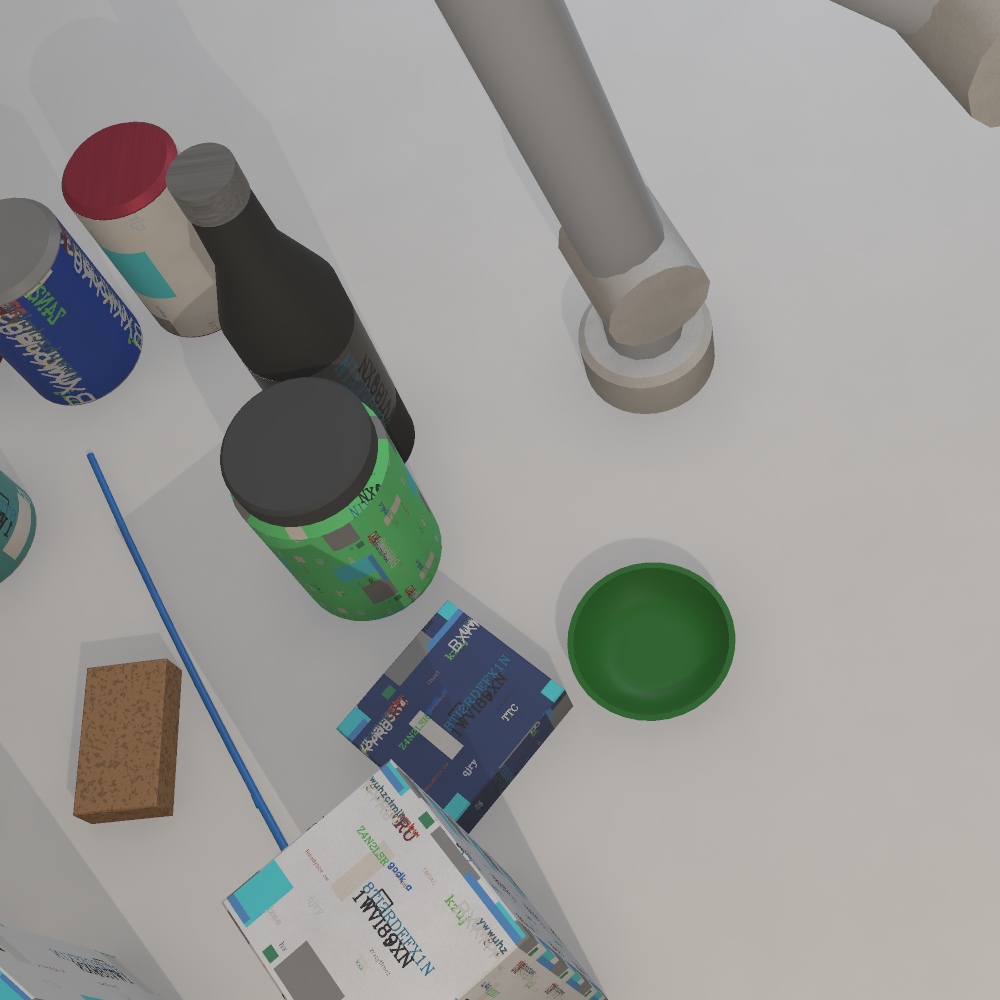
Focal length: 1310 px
| distance from camera to the bottle at pixel 279,292 | 580 mm |
| distance from camera to the jar at pixel 331,498 | 573 mm |
| distance from camera to the can at pixel 144,224 | 695 mm |
| distance from camera to the box at pixel 457,714 | 623 mm |
| distance from camera to point 583,37 | 837 mm |
